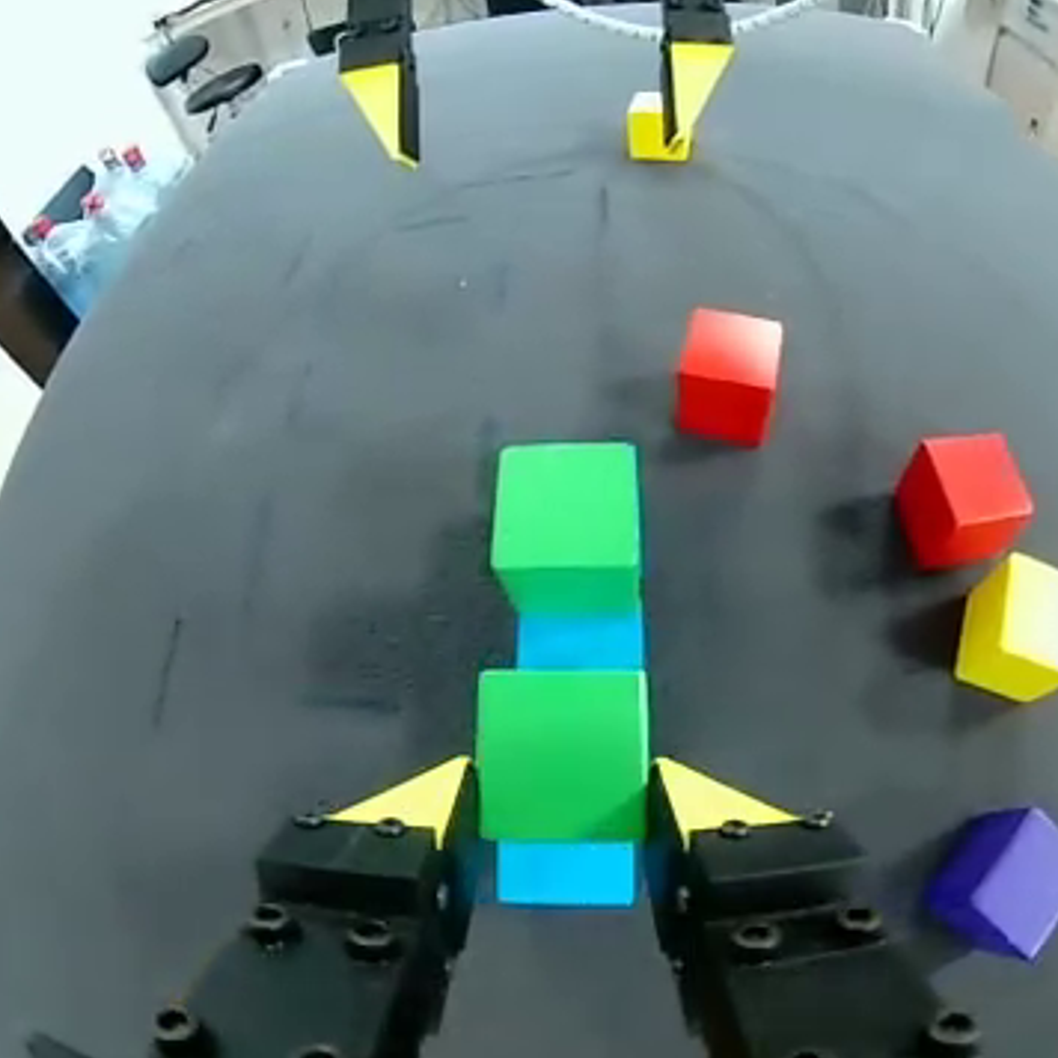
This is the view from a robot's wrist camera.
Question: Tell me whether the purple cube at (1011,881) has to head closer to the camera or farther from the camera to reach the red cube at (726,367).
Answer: Farther

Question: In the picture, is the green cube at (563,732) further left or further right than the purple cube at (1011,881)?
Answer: Left

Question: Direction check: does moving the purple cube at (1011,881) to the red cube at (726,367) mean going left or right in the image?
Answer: Left

